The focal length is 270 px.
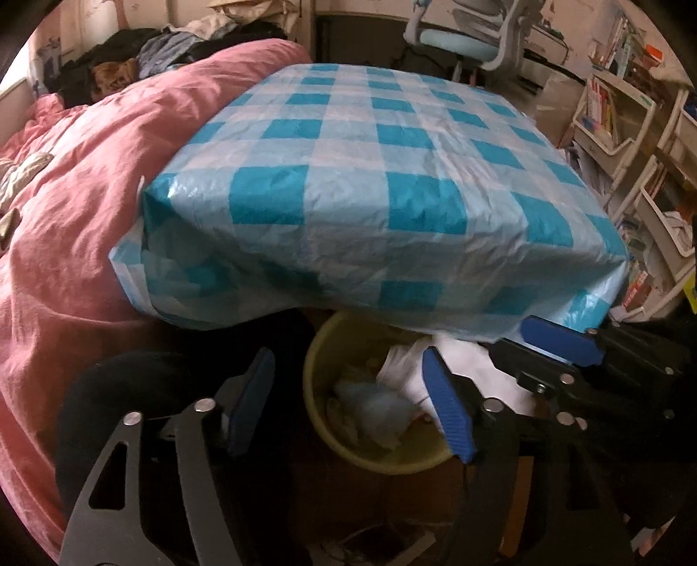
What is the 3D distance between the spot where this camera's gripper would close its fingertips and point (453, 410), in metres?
0.064

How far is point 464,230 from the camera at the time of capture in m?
0.175

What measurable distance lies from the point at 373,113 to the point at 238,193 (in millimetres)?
203

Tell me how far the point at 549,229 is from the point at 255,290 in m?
0.289

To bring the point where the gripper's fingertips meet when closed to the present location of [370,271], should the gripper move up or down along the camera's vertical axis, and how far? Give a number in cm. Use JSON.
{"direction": "up", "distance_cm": 4.5}

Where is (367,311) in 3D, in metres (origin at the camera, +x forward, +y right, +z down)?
(0.283, 0.022, 0.030)

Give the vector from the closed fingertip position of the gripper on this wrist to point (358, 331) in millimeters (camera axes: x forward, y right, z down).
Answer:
(272, 18, 37)

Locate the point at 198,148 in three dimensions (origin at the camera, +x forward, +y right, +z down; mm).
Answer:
(210, -145, -132)

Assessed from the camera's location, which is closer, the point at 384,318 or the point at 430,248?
the point at 430,248

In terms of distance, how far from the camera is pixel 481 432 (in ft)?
0.210

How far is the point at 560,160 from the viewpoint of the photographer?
0.884ft

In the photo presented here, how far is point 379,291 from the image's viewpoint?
240 mm

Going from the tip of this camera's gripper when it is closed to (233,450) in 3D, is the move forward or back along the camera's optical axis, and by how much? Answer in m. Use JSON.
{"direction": "back", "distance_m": 0.069}

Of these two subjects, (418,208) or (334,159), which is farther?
(334,159)

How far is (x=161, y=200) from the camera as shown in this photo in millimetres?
177

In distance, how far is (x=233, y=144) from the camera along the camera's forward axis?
213 mm

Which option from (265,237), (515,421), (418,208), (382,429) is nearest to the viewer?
(515,421)

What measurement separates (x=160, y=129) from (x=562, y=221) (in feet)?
1.352

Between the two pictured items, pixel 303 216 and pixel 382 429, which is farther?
pixel 382 429

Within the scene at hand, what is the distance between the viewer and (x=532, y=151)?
269 millimetres

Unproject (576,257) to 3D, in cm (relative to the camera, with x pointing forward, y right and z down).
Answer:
(17.6, 20.8, -2.3)

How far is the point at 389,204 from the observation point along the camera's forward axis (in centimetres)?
17.4

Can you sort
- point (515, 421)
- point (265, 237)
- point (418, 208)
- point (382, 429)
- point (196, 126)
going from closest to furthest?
point (515, 421) < point (418, 208) < point (265, 237) < point (196, 126) < point (382, 429)

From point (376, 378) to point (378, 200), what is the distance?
1.143 feet

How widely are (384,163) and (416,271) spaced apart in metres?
0.090

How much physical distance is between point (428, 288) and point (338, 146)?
149mm

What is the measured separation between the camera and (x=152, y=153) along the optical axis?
0.186 meters
